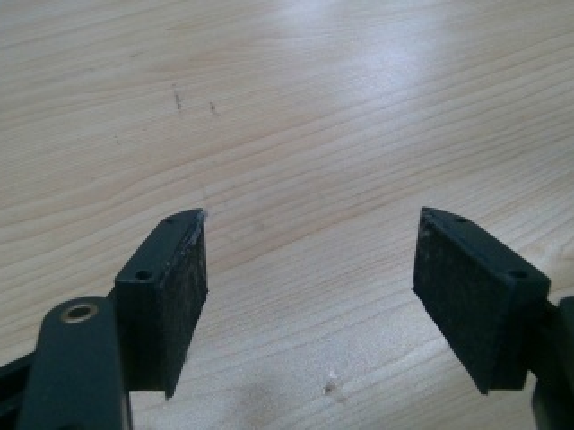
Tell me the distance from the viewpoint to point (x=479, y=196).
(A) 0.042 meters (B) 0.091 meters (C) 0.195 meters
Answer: (C)
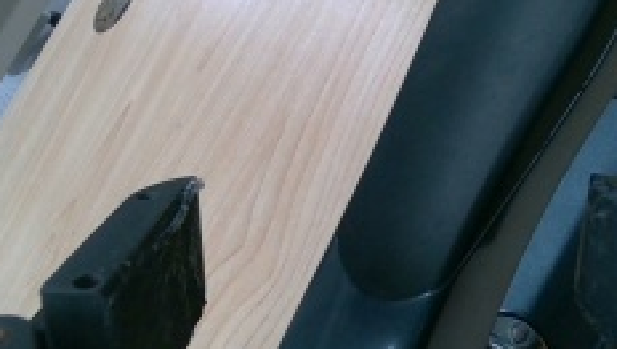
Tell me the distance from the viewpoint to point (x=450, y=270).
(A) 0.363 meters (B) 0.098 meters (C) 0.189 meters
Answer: (B)
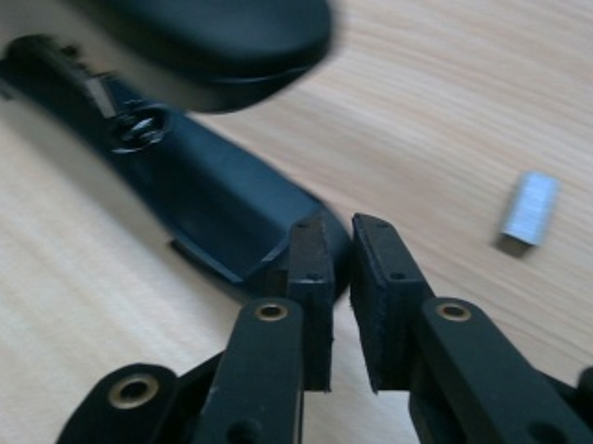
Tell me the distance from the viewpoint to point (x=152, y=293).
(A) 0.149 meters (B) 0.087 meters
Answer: (A)
